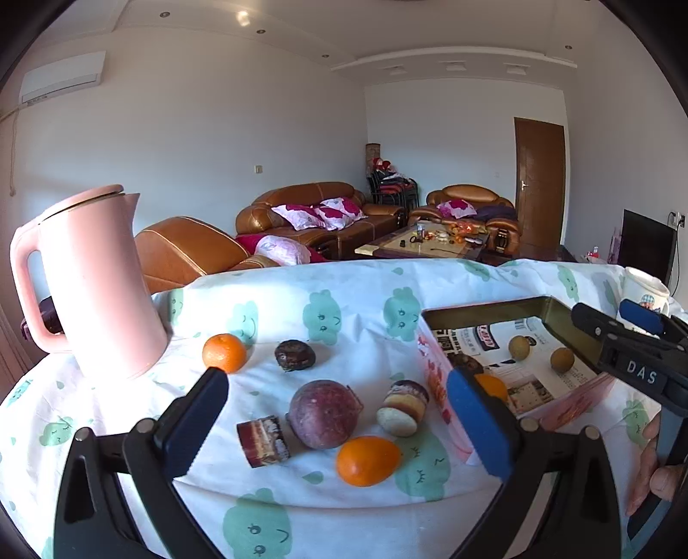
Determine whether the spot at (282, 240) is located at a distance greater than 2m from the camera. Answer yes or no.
no

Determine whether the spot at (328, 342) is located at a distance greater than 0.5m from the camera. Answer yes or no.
no

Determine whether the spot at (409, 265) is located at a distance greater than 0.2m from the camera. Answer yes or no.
yes

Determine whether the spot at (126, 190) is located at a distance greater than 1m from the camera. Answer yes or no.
yes

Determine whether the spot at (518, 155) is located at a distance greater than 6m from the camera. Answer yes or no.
no

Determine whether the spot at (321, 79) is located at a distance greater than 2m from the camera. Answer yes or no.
yes

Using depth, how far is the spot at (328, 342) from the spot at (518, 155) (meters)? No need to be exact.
4.5

